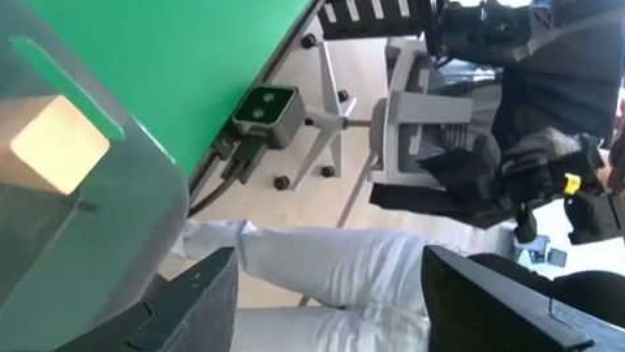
- true distance point (205, 278) to point (330, 50): 183.3cm
- nearest pick (point (557, 50), point (205, 278)): point (205, 278)
- point (391, 24) distance to camera: 70.5cm
- distance from camera to point (280, 14): 38.2cm
- larger camera distance point (100, 256) or point (322, 119): point (322, 119)
- measured distance point (391, 24) to point (100, 256): 60.1cm
- estimated depth of point (330, 50): 182.8cm
